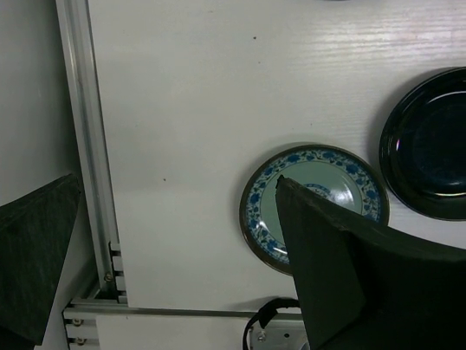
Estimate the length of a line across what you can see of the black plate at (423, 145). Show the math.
Actual size ≈ 12.9 cm
Edge pixels: (422, 83), (422, 213)
Size in the image = 213 - 83 = 130 px
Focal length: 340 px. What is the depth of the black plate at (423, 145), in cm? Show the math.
Depth = focal length * actual size / size in the image = 340 * 12.9 / 130 = 33.7 cm
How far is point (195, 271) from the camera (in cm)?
40.4
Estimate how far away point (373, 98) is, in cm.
33.2
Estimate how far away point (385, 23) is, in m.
0.32
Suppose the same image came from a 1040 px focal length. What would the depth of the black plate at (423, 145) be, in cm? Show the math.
Depth = focal length * actual size / size in the image = 1040 * 12.9 / 130 = 103.2 cm
